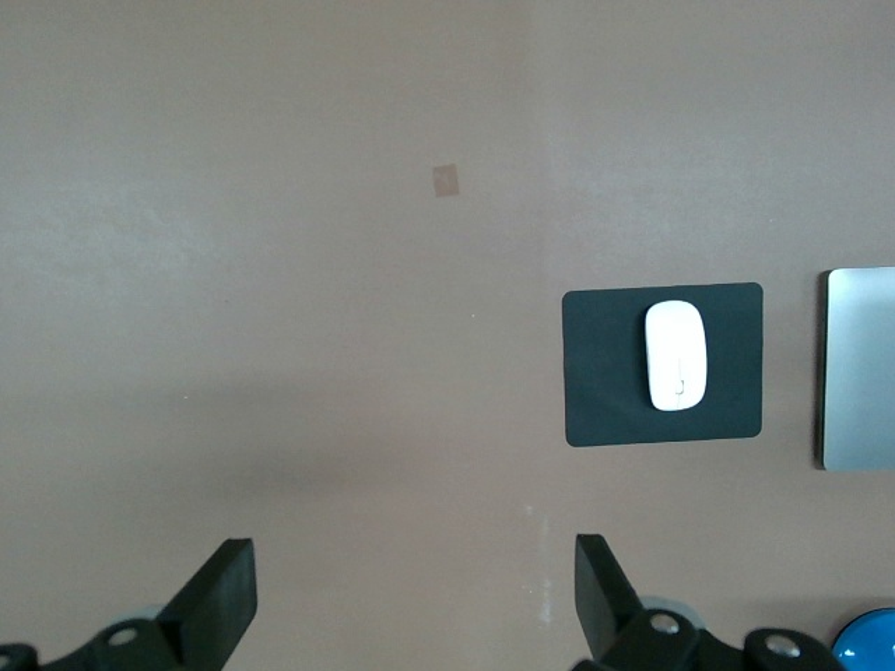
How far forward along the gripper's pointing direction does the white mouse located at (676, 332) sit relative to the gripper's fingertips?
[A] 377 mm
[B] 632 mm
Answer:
[A]
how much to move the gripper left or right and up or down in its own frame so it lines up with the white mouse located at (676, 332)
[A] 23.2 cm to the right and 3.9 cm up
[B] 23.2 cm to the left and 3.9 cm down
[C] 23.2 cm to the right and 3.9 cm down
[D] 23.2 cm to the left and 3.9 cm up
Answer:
[A]
